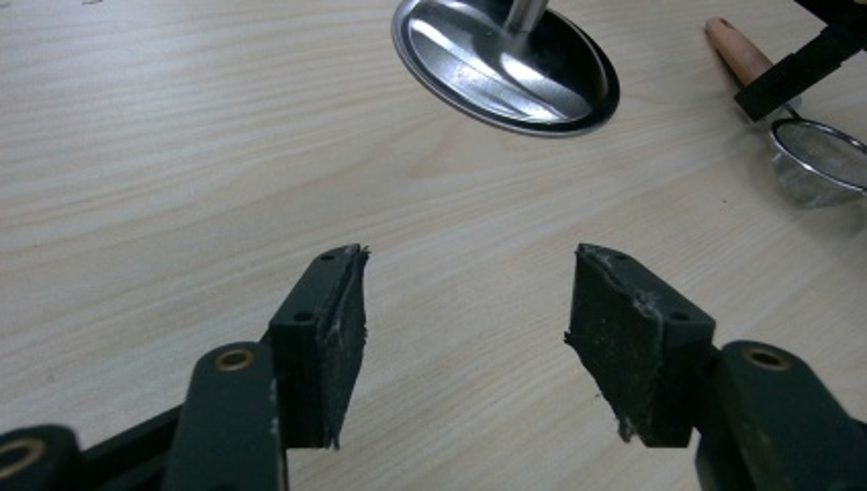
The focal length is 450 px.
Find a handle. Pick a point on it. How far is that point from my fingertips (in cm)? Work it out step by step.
Where the fingertips would meet: pixel (471, 275), depth ~ 11.4 cm
Handle: pixel (739, 50), depth ~ 34.5 cm
Forward = object depth - fingertip depth = 34.5 - 11.4 = 23.1 cm
Right of the fingertips ~ 23.0 cm
Down from the fingertips ~ -16.1 cm
Total distance = sqrt(forward**2 + right**2 + down**2) = sqrt(23.1**2 + 23.0**2 + (-16.1)**2) = 36.4 cm
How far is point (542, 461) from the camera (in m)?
0.150
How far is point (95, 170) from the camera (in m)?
0.164
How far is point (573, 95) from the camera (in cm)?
26.5
